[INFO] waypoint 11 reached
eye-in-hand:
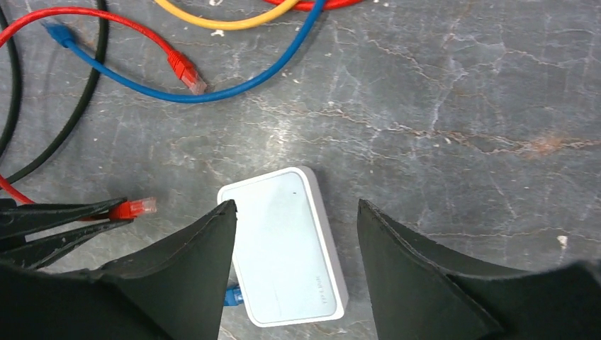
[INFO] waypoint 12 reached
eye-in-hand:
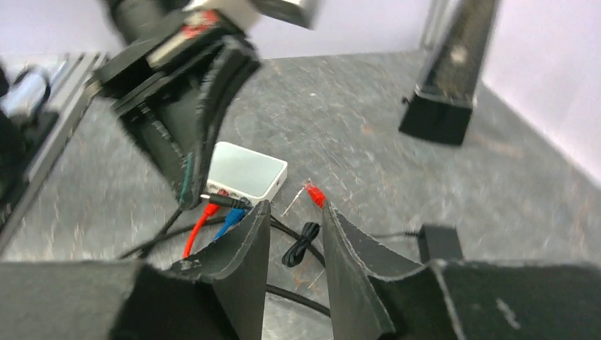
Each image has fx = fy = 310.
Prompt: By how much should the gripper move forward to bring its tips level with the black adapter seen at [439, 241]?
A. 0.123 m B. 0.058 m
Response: B. 0.058 m

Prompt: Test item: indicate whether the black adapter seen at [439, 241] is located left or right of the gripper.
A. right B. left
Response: A. right

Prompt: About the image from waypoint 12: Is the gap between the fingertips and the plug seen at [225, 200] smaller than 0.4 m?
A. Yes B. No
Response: A. Yes

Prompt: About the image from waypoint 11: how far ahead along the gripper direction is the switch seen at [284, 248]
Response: 0.008 m

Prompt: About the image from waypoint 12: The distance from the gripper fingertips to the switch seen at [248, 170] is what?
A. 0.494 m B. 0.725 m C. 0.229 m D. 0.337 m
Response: C. 0.229 m

